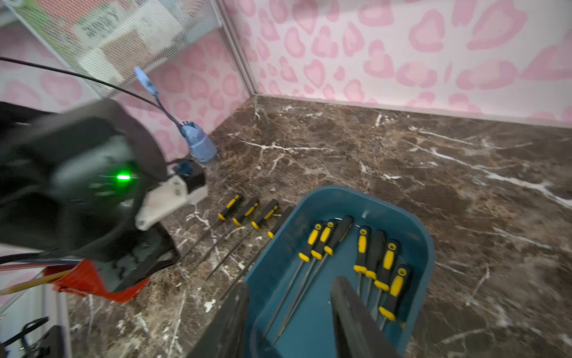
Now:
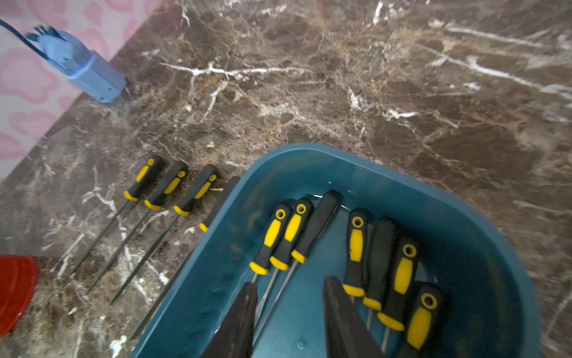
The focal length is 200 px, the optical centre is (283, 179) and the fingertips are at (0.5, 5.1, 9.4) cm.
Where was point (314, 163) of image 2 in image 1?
[340, 198]
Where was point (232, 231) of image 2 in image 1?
[287, 237]
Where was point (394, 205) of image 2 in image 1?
[384, 223]
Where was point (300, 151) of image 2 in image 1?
[332, 189]
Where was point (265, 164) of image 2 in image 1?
[310, 197]
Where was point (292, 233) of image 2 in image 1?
[325, 238]
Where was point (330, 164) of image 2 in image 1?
[347, 197]
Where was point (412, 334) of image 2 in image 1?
[392, 289]
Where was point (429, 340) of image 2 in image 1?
[402, 292]
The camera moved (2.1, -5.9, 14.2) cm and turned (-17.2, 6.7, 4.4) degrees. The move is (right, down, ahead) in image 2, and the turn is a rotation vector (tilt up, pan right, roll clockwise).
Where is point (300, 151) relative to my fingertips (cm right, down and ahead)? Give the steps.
Match in image 1: (332, 189)
Lens distortion: small, but non-square pixels can throw off triangulation
Depth by eye ≈ 14.6 cm
Right of the camera = (x - centre x) · depth / focal length = (300 - 283) · 14.6 / 200 = 1.2 cm
Down from the camera = (y - centre y) · depth / focal length = (151 - 179) · 14.6 / 200 = -2.0 cm
Offset = (right, down, depth) - fingertips = (1.2, -2.0, 14.6) - (0.5, 5.1, 9.4) = (0.7, -7.1, 5.2) cm
Between the fingers? no
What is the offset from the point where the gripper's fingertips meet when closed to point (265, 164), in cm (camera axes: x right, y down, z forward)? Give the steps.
Match in image 1: (310, 197)
Lens distortion: small, but non-square pixels can throw off triangulation
Depth by eye ≈ 15.0 cm
Right of the camera = (x - centre x) · depth / focal length = (265 - 283) · 15.0 / 200 = -1.4 cm
Down from the camera = (y - centre y) · depth / focal length = (164 - 179) · 15.0 / 200 = -1.1 cm
Offset = (right, down, depth) - fingertips = (-1.4, -1.1, 15.0) - (0.5, 5.1, 9.4) = (-1.9, -6.2, 5.6) cm
Between the fingers? no
